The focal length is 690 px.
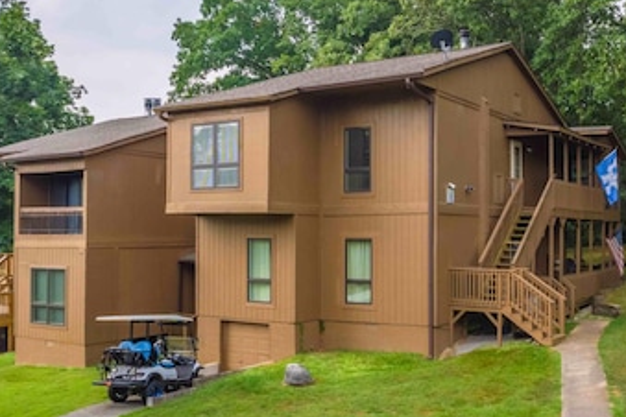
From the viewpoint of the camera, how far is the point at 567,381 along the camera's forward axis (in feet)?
38.0

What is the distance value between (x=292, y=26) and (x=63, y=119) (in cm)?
1306

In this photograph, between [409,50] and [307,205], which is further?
[409,50]

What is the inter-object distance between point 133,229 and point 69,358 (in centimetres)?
402

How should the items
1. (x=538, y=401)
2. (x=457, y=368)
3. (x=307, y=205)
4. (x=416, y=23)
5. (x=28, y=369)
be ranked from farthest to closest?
1. (x=416, y=23)
2. (x=28, y=369)
3. (x=307, y=205)
4. (x=457, y=368)
5. (x=538, y=401)

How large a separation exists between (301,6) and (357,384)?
30.8m

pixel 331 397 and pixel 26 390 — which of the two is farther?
pixel 26 390

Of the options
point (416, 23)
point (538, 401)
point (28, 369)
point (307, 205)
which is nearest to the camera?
point (538, 401)

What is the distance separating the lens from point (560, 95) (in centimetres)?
2793

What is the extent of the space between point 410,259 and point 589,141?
864cm

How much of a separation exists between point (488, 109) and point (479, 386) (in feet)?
26.8

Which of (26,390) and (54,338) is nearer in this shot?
(26,390)

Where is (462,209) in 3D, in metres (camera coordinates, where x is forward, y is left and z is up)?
(16.09, -3.58, -0.02)

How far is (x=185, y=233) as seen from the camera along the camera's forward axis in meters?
22.3

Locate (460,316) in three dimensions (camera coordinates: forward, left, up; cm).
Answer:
(1550, -341, -249)

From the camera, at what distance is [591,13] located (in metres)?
27.6

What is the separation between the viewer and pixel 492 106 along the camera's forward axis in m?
17.8

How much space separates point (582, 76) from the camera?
26828mm

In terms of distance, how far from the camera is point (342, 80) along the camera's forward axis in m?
15.9

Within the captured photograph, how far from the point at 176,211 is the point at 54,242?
5859 mm

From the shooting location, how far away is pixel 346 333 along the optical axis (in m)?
16.0

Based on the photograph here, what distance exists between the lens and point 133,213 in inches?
830

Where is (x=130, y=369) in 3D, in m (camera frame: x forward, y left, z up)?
(14.31, 3.65, -3.27)
